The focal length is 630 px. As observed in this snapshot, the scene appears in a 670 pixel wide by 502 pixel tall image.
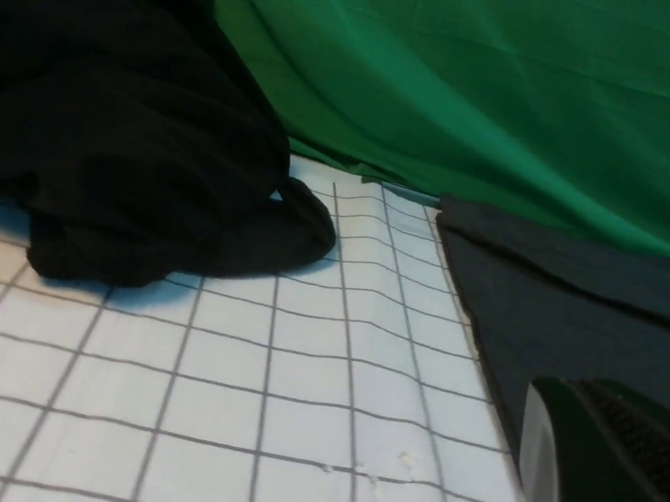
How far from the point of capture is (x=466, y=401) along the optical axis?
0.384 metres

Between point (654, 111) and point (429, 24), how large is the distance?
0.817 feet

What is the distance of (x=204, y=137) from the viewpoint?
0.410 metres

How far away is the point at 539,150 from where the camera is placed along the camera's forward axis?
2.156 ft

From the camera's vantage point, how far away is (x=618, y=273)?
625 millimetres

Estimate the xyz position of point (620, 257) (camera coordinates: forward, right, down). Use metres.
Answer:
(0.661, 0.300, 0.007)

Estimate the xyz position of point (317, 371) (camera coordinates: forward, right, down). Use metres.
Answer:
(0.358, -0.010, 0.069)

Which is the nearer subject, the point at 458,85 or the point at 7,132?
the point at 7,132

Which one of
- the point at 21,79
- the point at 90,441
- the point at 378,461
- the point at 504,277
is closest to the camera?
the point at 90,441

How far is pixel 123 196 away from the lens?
346 millimetres

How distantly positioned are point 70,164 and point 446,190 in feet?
1.340

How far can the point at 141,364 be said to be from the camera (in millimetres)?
317

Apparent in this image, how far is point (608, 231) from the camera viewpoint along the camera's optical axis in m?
0.686

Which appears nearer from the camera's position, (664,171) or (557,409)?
(557,409)

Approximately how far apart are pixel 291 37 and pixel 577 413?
1.772 ft

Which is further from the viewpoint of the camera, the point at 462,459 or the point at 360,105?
the point at 360,105

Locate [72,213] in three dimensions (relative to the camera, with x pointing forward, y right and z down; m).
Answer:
(0.332, -0.136, -0.020)

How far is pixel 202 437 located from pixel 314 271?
18.0cm

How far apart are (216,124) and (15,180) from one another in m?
0.130

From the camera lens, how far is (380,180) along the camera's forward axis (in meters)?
0.642

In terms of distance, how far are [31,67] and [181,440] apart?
0.916 ft

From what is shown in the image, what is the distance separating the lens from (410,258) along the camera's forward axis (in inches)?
20.42

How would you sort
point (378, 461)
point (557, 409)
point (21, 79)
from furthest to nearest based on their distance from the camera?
point (21, 79)
point (378, 461)
point (557, 409)
